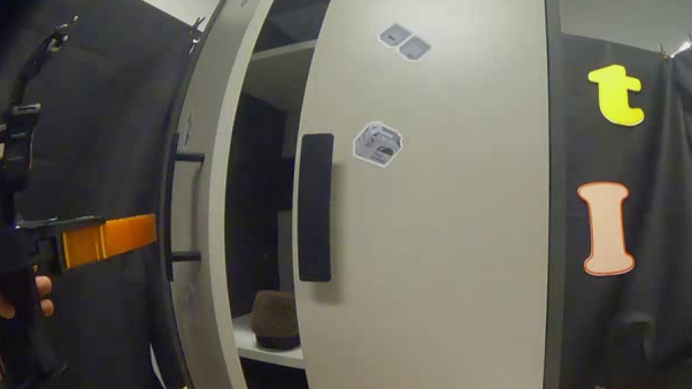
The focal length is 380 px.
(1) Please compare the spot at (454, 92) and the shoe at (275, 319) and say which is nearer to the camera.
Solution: spot at (454, 92)
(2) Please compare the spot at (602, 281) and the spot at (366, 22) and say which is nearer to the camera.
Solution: spot at (366, 22)
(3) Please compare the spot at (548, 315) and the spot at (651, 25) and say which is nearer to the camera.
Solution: spot at (548, 315)
